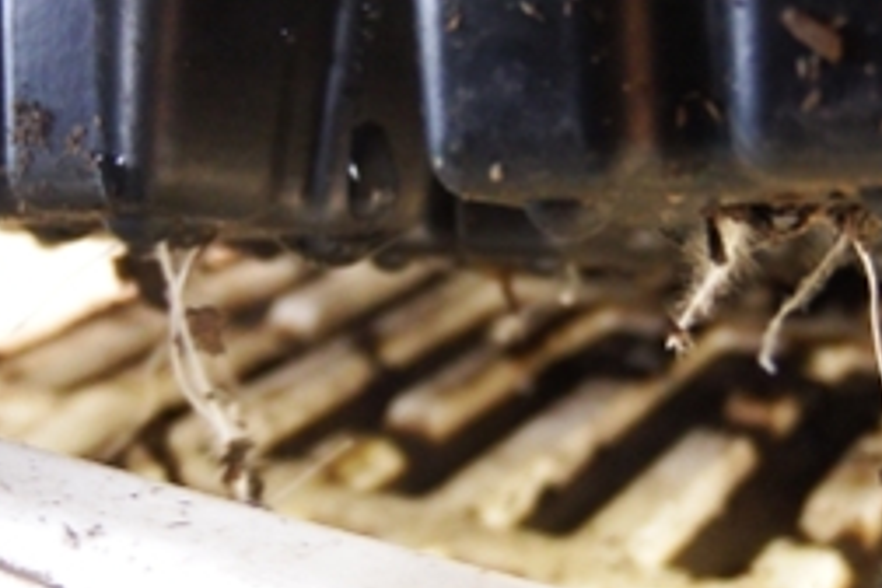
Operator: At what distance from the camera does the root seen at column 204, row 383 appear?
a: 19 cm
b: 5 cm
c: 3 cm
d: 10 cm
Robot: a
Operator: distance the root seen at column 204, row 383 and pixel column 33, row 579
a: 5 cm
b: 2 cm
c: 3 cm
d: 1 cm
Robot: a
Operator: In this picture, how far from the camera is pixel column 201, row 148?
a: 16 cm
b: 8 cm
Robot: a
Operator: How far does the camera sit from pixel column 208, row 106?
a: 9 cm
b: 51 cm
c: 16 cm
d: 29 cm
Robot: c
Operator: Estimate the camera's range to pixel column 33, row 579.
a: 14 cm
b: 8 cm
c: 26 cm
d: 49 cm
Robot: a
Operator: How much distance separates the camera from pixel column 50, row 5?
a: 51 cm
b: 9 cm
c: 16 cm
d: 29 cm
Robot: c
